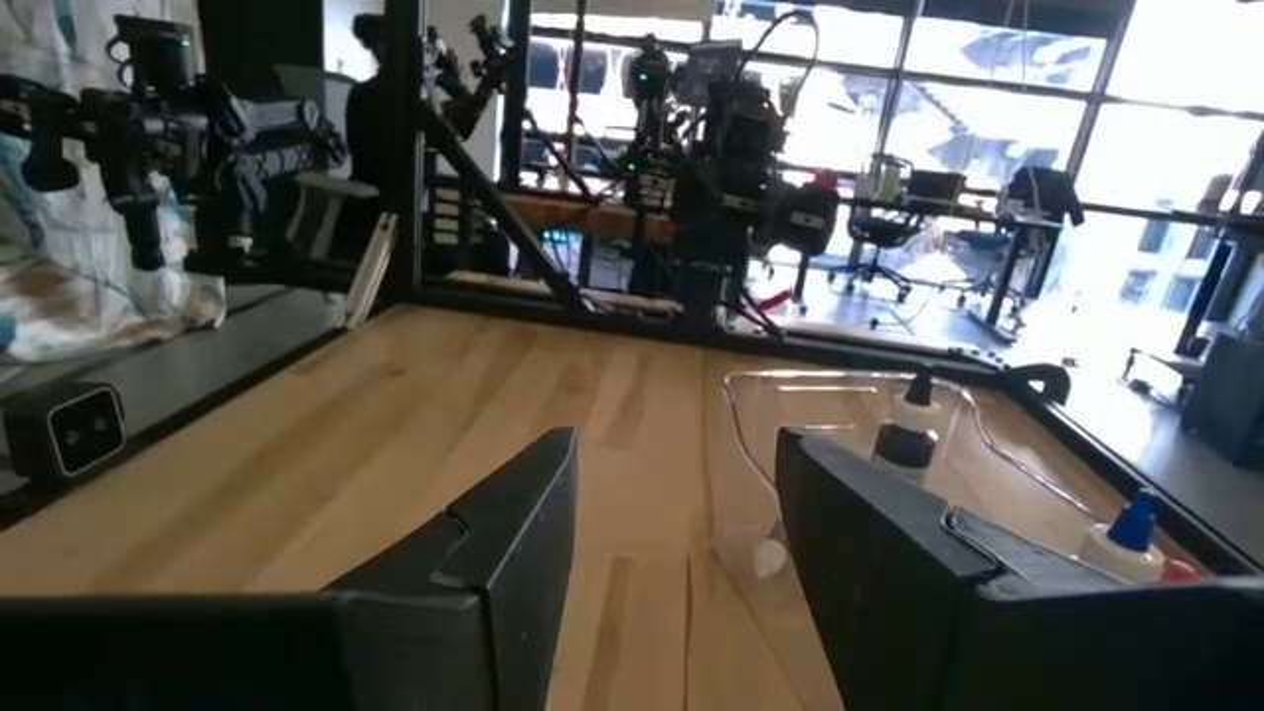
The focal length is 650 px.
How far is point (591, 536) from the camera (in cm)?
39.6
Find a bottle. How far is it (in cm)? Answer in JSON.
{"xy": [905, 443], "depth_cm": 39.5}
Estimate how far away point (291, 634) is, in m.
0.034
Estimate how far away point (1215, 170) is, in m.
3.529
